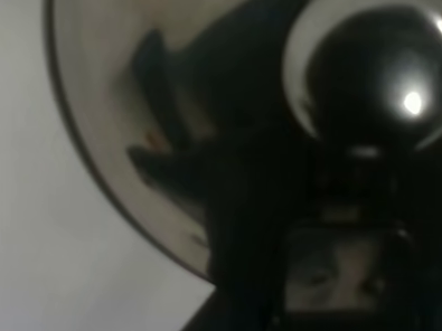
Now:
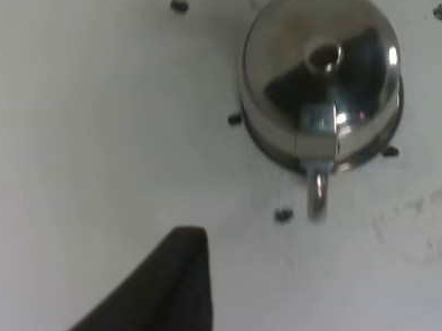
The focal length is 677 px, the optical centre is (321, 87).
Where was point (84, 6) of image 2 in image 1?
out of view
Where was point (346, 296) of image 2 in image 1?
out of view
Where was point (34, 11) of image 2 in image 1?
out of view
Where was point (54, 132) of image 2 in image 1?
out of view
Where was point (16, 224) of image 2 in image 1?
out of view
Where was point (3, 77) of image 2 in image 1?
out of view
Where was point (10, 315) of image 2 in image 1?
out of view
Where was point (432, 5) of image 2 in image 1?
out of view
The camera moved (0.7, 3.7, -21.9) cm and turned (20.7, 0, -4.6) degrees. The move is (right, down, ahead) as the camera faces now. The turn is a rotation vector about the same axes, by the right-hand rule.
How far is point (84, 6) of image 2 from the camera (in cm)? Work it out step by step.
Match in image 1: out of view, so can't triangulate
Estimated depth ≈ 41.1 cm
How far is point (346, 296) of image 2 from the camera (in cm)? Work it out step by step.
Match in image 1: out of view, so can't triangulate
Estimated depth ≈ 37.5 cm
